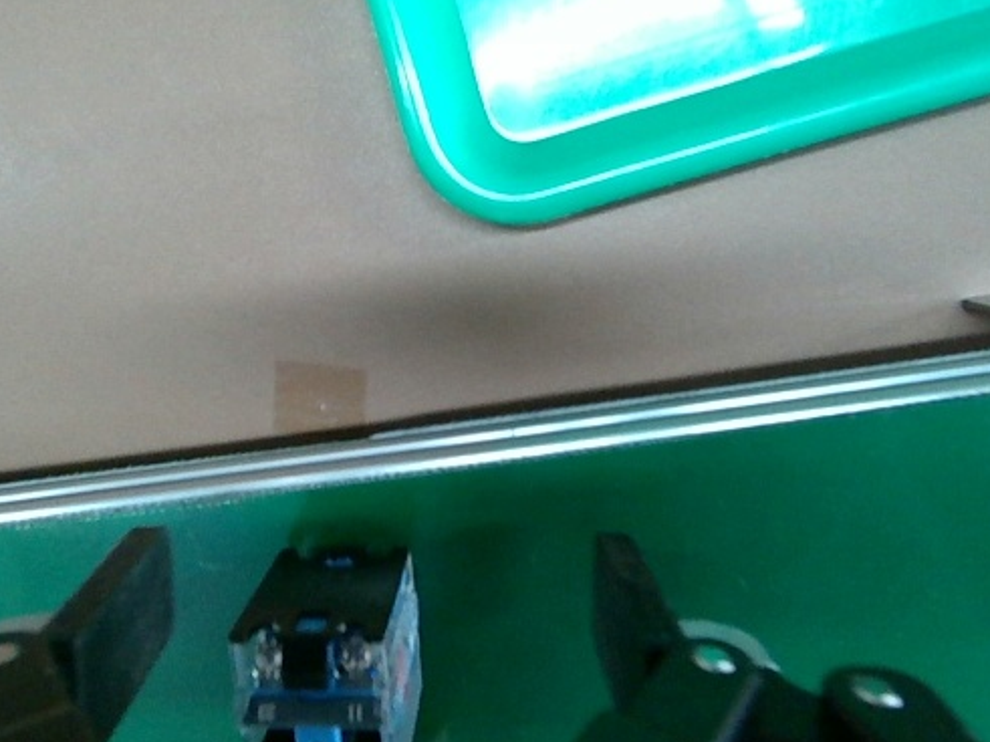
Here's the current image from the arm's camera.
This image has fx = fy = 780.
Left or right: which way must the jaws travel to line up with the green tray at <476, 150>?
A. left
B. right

B. right

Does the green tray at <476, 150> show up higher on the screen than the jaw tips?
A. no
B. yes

B. yes

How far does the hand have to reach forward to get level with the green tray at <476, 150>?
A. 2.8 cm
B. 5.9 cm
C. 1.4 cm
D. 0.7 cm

B. 5.9 cm

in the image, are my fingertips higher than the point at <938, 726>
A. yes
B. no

A. yes

